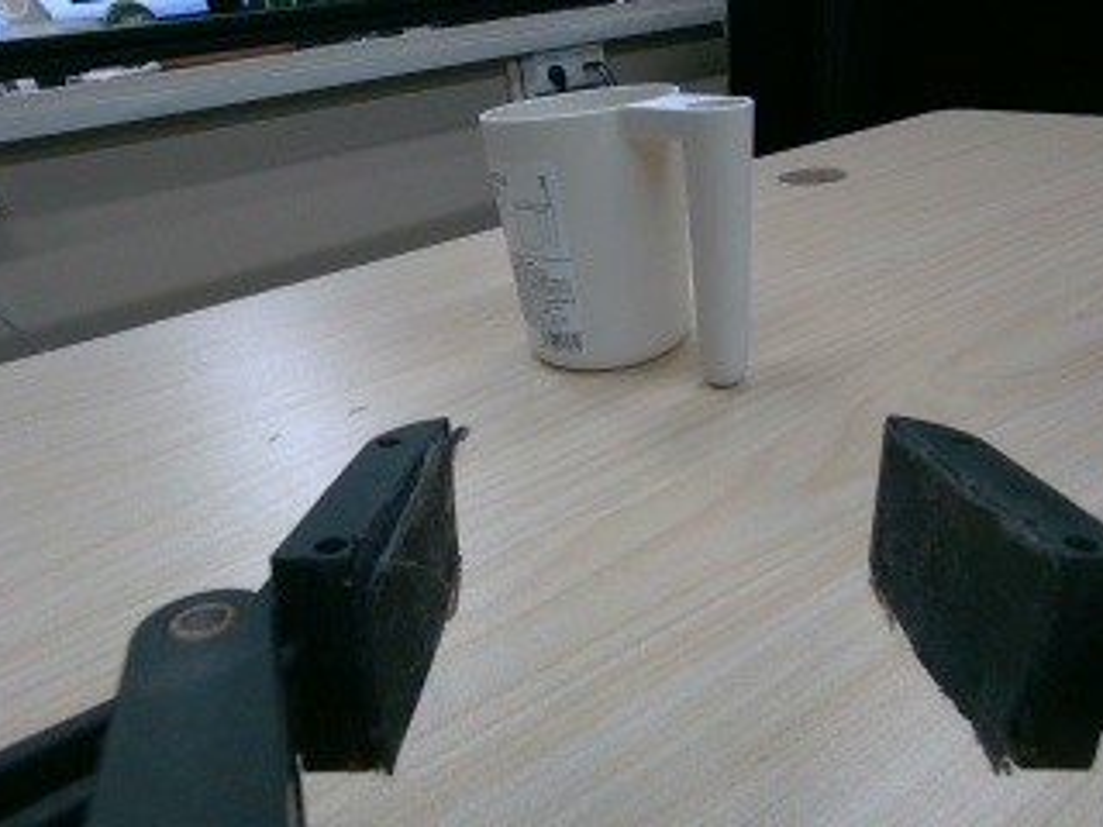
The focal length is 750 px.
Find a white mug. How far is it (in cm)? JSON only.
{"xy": [618, 163], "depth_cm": 25.4}
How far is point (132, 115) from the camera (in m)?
1.288
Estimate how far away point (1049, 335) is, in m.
0.283
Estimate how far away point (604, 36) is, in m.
1.627
